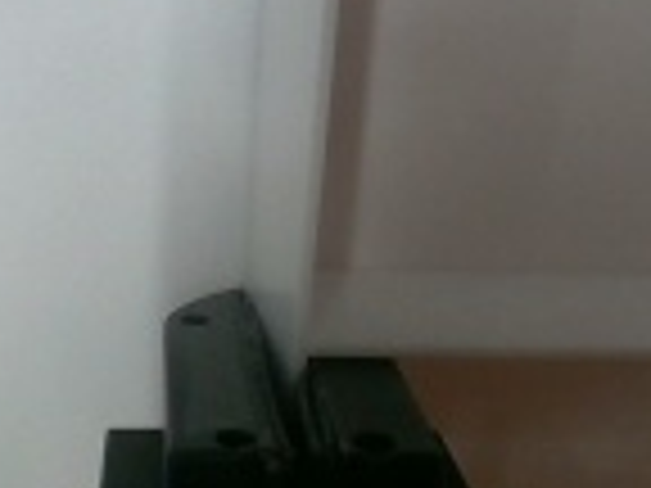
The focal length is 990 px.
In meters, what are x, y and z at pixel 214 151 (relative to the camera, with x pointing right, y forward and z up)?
(-0.020, 0.179, 0.017)

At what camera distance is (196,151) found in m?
0.18

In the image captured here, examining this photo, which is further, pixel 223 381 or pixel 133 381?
pixel 133 381

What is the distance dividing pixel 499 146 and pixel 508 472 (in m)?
0.06

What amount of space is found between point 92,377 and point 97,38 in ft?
0.20

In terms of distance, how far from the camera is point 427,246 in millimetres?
184

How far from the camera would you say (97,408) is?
0.18m

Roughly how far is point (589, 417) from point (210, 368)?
10.4 cm

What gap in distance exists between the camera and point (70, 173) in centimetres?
17.5

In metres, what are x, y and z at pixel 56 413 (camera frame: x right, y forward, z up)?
(-0.051, 0.181, -0.032)

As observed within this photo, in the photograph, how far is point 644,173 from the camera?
0.19 meters

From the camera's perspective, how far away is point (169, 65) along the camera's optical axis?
0.17 m

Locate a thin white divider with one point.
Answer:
(305, 61)

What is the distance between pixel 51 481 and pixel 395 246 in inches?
3.12

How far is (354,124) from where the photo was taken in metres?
0.18

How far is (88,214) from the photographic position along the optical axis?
0.580ft
